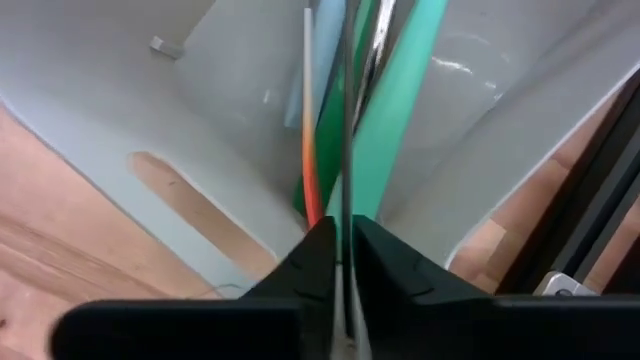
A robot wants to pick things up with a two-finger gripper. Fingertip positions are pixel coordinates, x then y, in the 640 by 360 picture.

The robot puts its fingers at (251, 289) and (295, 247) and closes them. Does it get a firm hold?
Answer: No

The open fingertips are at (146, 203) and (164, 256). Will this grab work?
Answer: No

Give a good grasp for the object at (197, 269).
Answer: [[136, 250], [174, 209]]

